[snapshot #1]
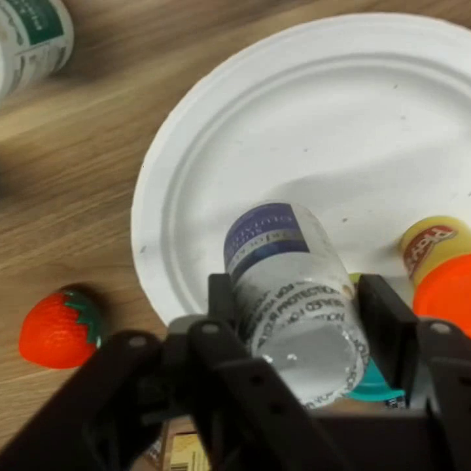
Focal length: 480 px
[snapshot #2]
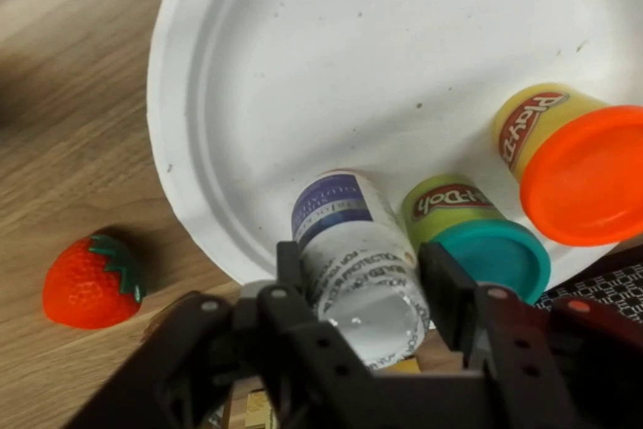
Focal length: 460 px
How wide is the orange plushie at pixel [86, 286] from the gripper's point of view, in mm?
48

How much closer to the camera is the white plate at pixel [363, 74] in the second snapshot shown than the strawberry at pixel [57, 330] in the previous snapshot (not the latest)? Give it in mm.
75

